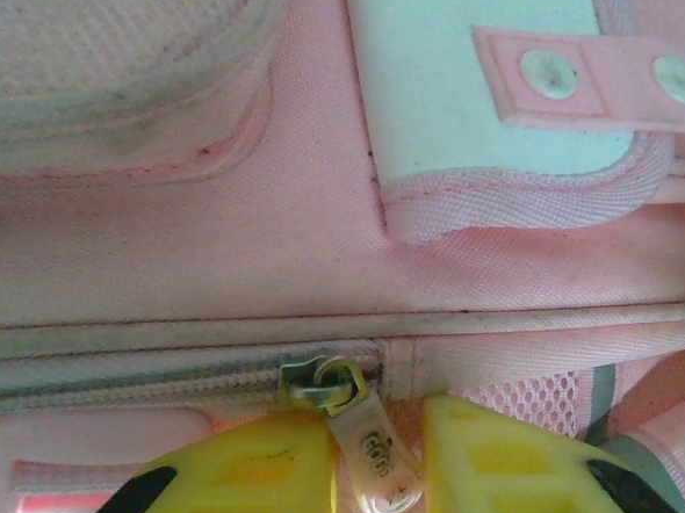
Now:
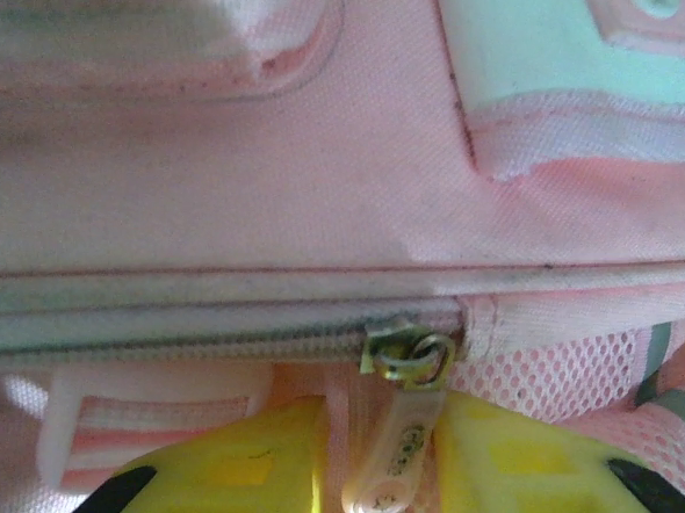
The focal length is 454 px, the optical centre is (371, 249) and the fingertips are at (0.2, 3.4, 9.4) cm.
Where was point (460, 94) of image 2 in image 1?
[376, 170]
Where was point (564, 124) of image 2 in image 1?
[460, 199]
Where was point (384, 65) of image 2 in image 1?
[308, 147]
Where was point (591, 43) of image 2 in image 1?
[489, 125]
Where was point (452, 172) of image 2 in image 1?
[366, 237]
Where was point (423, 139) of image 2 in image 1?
[340, 210]
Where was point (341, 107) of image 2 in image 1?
[267, 185]
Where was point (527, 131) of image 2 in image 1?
[426, 206]
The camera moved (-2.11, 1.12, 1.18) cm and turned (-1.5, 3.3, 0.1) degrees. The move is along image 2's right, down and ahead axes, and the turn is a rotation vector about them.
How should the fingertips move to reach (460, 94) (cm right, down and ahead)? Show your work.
Match in image 1: (376, 170)
Lens distortion: small
Corrected for the turn = (376, 170) rotated by (1.5, -3.3, -0.1) degrees = (350, 158)
Shift in x = 350 - 460 = -110 px
Pixels from centre = 350 - 371 = -21 px
Depth = (focal length * move right - pixels from centre * move ahead) / shift = (454 * (-2.11) - (-21) * 1.18) / (-110) = (-957.94 - (-24.78)) / (-110) = -933.16 / (-110) = 8.5 cm
Right of the camera = (x - centre x) * depth / focal length = (460 - 371) * 8.5 / 454 = 1.7 cm
Down from the camera = (y - centre y) * depth / focal length = (94 - 249) * 8.5 / 454 = -2.9 cm
Offset = (right, down, depth) - fingertips = (1.7, -2.9, 8.5) - (0.2, 3.4, 9.4) = (1.5, -6.3, -0.9) cm
If I closed now, would that point be between the fingertips? no
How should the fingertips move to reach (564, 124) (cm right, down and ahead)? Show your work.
Match in image 1: (460, 199)
Lens distortion: small
Corrected for the turn = (460, 199) rotated by (1.5, -3.3, -0.1) degrees = (433, 187)
Shift in x = 433 - 564 = -131 px
Pixels from centre = 433 - 371 = 62 px
Depth = (focal length * move right - pixels from centre * move ahead) / shift = (454 * (-2.11) - 62 * 1.18) / (-131) = (-957.94 - 73.16) / (-131) = -1031.1 / (-131) = 7.9 cm
Right of the camera = (x - centre x) * depth / focal length = (564 - 371) * 7.9 / 454 = 3.4 cm
Down from the camera = (y - centre y) * depth / focal length = (124 - 249) * 7.9 / 454 = -2.2 cm
Offset = (right, down, depth) - fingertips = (3.4, -2.2, 7.9) - (0.2, 3.4, 9.4) = (3.2, -5.6, -1.5) cm
If I closed now, would that point be between the fingertips? no
